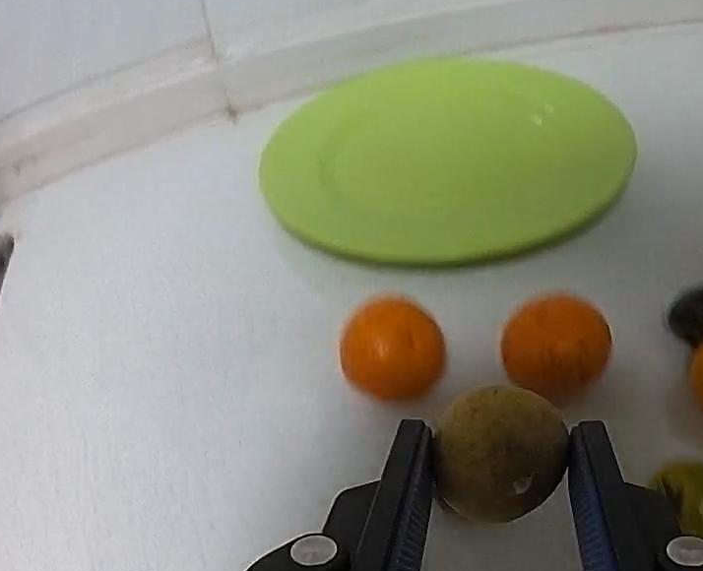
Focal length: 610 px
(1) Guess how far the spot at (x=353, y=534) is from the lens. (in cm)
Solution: Approximately 8.8 cm.
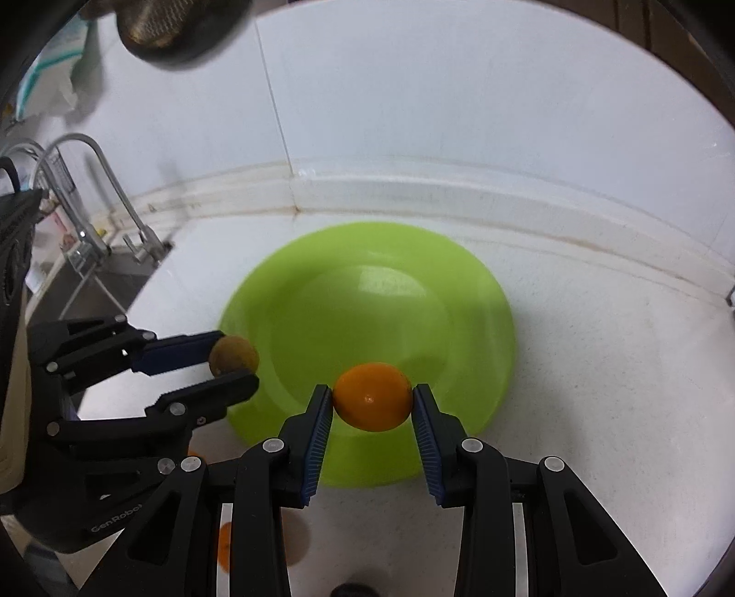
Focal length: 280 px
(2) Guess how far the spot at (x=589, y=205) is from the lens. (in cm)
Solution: Approximately 21.2 cm.
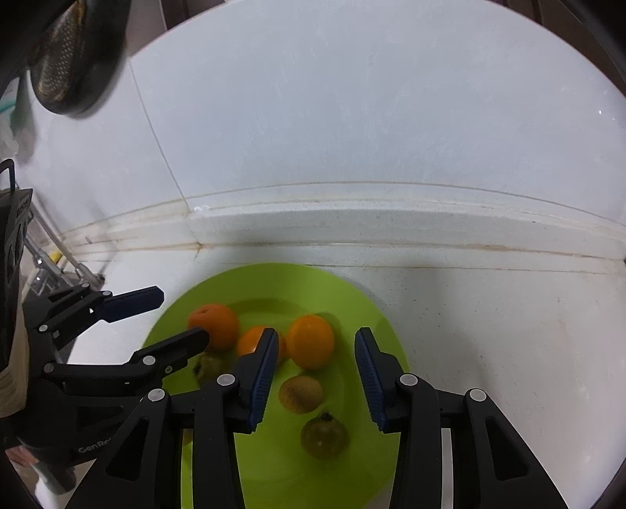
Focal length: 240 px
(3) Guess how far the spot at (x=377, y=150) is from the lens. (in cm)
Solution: Approximately 17.3 cm.
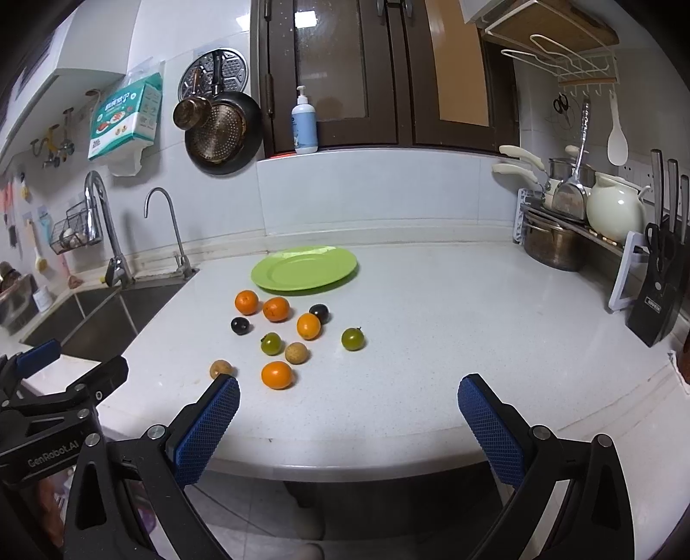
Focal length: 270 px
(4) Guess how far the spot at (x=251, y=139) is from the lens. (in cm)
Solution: Approximately 51.4 cm.
